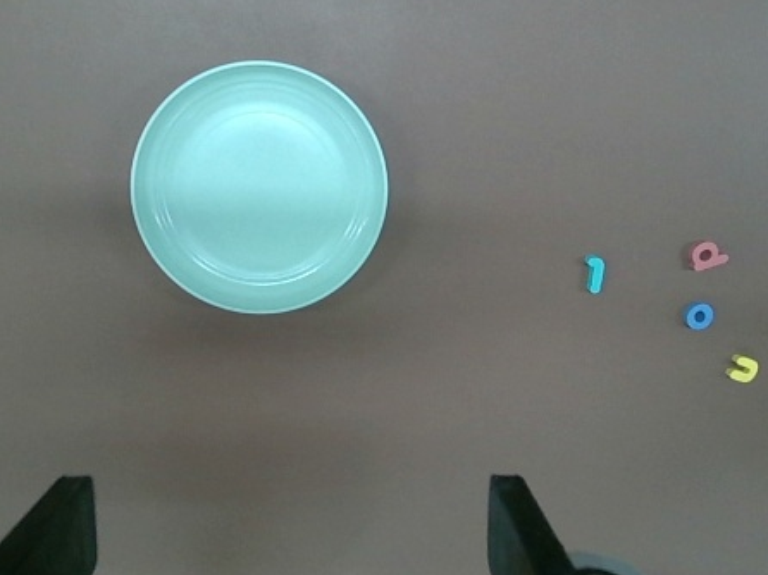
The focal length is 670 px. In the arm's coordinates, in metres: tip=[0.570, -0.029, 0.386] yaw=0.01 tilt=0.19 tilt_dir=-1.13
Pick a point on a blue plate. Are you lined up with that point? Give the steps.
Blue plate: at (259, 174)
Going straight down, the gripper lands at: (284, 193)
Offset right in the image ≈ -0.020 m
Offset up in the image ≈ 0.016 m
Image right, in the arm's axes = (cos(yaw), sin(yaw)) = (cos(0.01), sin(0.01)) = (1.000, 0.010)
Image up, in the arm's axes = (-sin(yaw), cos(yaw)) = (-0.010, 1.000)
Move = offset right × image right + offset up × image up = -0.020 × (1.000, 0.010) + 0.016 × (-0.010, 1.000) = (-0.020, 0.016) m
Target = tip + move = (0.570, -0.029) + (-0.020, 0.016) = (0.550, -0.013) m
Distance to move = √((-0.020)² + 0.016²) = 0.026 m
Lined up (within 0.02 m)? 0.026 ≥ 0.02, so no
